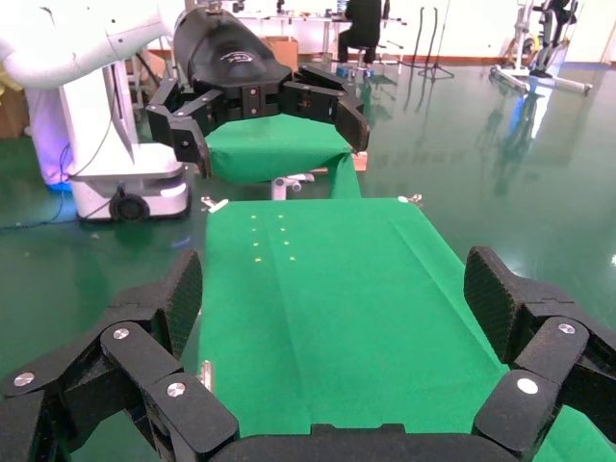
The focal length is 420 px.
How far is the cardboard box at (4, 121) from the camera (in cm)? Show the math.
Actual span ≈ 26.3 cm
Edge pixels: (2, 95), (6, 138)
Apparent span = sqrt((6 - 2)^2 + (138 - 95)^2) = 43 px
Distance = focal length * actual span / apparent span = 420 * 26.3 / 43 = 256.9 cm
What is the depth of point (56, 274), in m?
1.587
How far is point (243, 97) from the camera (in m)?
0.303
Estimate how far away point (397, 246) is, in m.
0.945
